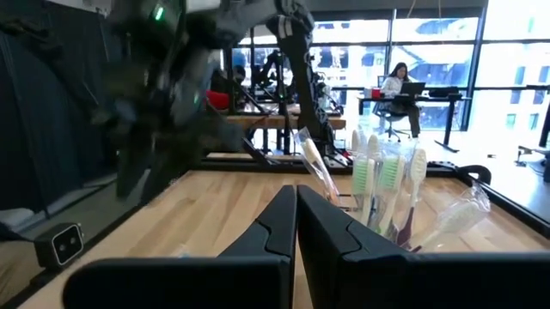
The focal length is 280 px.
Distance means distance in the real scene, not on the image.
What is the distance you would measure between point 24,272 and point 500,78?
513.8cm

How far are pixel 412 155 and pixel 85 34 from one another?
3.49 meters

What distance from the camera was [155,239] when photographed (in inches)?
17.78

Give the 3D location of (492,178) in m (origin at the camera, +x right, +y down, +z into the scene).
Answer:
(2.223, 0.266, 2.796)

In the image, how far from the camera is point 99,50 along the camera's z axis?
9.850 ft

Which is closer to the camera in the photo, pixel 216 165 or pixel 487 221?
pixel 487 221

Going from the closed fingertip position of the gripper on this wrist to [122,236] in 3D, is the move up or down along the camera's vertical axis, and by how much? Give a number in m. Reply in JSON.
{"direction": "down", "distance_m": 0.122}

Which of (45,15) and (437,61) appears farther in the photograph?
(437,61)

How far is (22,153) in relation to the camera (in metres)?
2.14

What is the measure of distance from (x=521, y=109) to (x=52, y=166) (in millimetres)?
5618

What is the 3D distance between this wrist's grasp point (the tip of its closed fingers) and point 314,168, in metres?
0.26

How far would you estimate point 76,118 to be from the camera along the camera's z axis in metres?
2.69

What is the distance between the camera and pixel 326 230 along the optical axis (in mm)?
70

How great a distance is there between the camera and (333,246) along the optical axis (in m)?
0.07

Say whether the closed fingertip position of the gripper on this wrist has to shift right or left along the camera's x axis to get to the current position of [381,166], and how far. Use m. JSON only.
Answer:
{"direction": "right", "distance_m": 0.080}

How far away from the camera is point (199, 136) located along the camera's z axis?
0.971ft

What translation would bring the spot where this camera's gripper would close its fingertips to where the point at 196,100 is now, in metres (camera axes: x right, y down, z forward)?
(-0.102, -0.079, 0.222)

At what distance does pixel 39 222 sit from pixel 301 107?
248.7 cm

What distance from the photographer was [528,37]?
146.10 inches

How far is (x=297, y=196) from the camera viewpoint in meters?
0.10

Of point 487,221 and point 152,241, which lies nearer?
point 152,241

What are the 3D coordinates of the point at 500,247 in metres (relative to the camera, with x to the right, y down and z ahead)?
(0.349, 0.147, 0.423)

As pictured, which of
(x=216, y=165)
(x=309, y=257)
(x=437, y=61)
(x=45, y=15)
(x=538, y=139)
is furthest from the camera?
(x=437, y=61)

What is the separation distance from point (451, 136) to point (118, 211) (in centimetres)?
451.8

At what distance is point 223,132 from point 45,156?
2.78 metres

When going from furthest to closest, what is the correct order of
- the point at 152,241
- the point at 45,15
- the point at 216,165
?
the point at 45,15
the point at 216,165
the point at 152,241

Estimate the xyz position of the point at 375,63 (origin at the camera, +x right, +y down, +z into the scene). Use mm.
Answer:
(1545, -1338, 4184)
